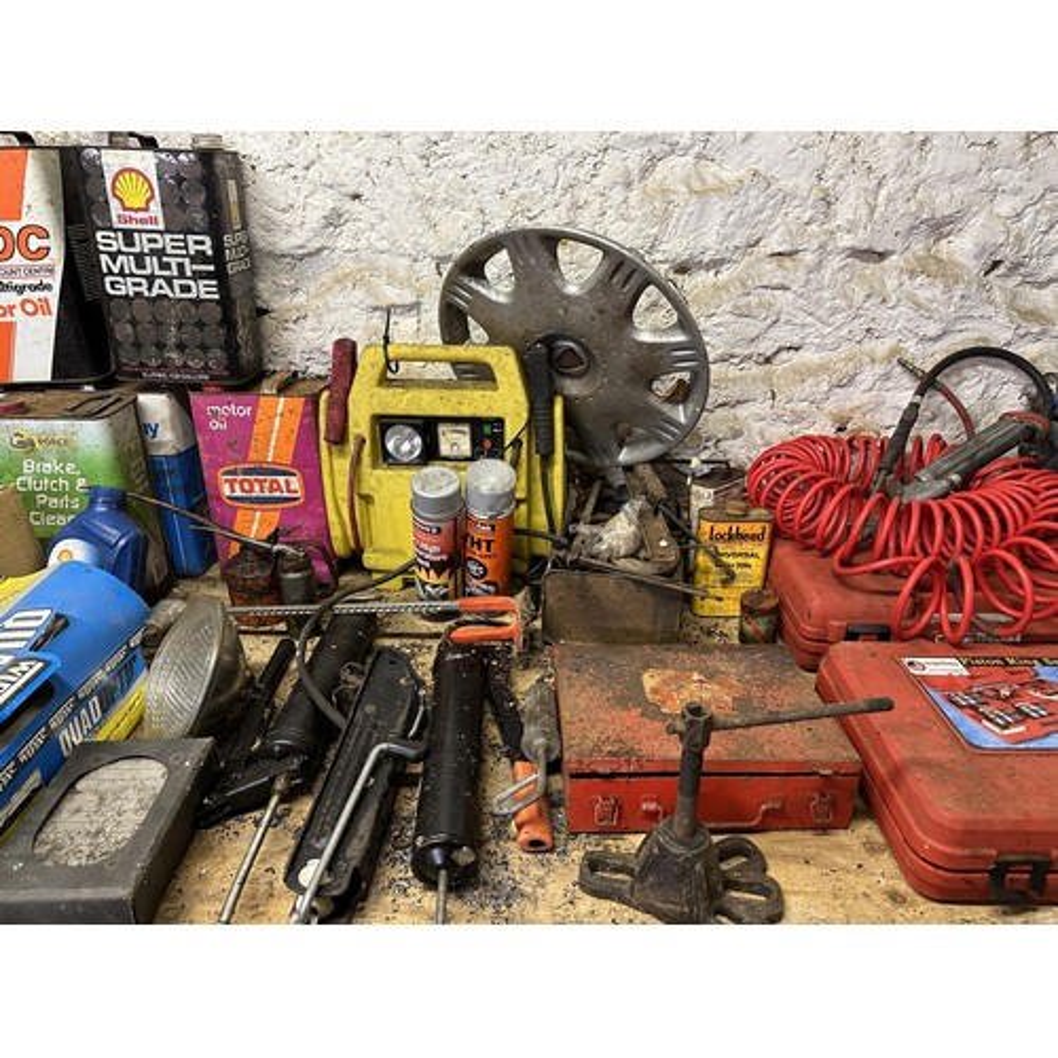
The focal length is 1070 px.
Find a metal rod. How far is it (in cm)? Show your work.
Pixel: (348, 608)
Edge pixels: (227, 610), (462, 608)
Apparent size = √((462 − 227)² + (610 − 608)²) = 235 px
Actual size ≈ 25.4 cm
Depth = focal length × actual size ÷ apparent size = 1070 × 25.4 ÷ 235 = 115.7 cm
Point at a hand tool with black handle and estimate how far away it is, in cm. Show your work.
Pixel: (295, 739)
Edge pixels: (219, 921), (356, 614)
Apparent size = √((356 − 219)² + (921 − 614)²) = 336 px
Actual size ≈ 31.3 cm
Depth = focal length × actual size ÷ apparent size = 1070 × 31.3 ÷ 336 = 99.7 cm
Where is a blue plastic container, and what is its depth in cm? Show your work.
Pixel: (104, 538)
Edge pixels: (77, 515), (144, 572)
Apparent size = √((144 − 77)² + (572 − 515)²) = 88 px
Actual size ≈ 9.6 cm
Depth = focal length × actual size ÷ apparent size = 1070 × 9.6 ÷ 88 = 116.7 cm
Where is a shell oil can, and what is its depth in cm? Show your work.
Pixel: (170, 259)
Edge pixels: (134, 136), (206, 384)
Apparent size = √((206 − 134)² + (384 − 136)²) = 258 px
Actual size ≈ 28.9 cm
Depth = focal length × actual size ÷ apparent size = 1070 × 28.9 ÷ 258 = 119.9 cm
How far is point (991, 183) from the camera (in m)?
1.239
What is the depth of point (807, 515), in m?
1.176
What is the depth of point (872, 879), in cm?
91.8
